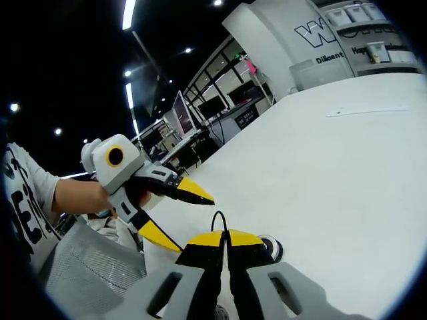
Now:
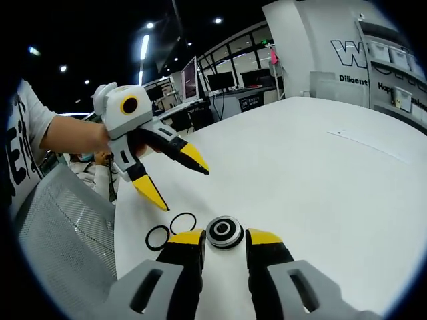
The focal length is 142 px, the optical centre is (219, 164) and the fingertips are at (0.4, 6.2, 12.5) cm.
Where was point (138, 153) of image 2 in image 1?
[142, 200]
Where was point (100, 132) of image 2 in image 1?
[99, 189]
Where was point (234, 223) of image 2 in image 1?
[270, 240]
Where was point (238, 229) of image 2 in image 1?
[275, 244]
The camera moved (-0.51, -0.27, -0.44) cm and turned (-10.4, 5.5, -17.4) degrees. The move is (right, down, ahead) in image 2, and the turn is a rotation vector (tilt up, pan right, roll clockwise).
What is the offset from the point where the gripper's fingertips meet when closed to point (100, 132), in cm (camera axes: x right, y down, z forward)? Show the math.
In image 1: (99, 189)
Lens distortion: too large to triangulate
Depth ≈ 16.7 cm
Right of the camera ≈ -19.7 cm
Down from the camera ≈ -5.3 cm
Offset = (right, down, depth) − fingertips = (-19.7, -5.3, 16.7) − (0.4, 6.2, 12.5) = (-20.1, -11.5, 4.2) cm
Between the fingers? no
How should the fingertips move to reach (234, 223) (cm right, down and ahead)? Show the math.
In image 1: (270, 240)
Lens distortion: too large to triangulate
Depth ≈ 15.7 cm
Right of the camera ≈ 1.7 cm
Down from the camera ≈ 7.0 cm
Offset = (right, down, depth) − fingertips = (1.7, 7.0, 15.7) − (0.4, 6.2, 12.5) = (1.3, 0.8, 3.2) cm
Between the fingers? no
